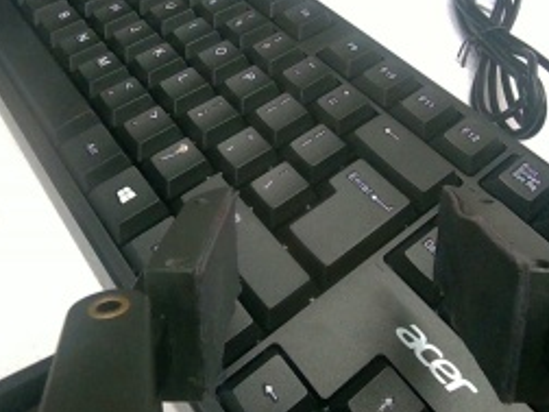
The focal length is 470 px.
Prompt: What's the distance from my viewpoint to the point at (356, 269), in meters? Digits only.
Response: 0.131

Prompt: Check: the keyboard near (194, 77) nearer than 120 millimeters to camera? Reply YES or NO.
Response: NO

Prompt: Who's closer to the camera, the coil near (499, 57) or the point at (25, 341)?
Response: point at (25, 341)

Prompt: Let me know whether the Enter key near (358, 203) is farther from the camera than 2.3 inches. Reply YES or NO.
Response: YES

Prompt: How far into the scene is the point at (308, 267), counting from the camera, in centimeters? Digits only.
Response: 13.2

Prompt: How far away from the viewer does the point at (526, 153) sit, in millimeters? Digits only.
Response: 148

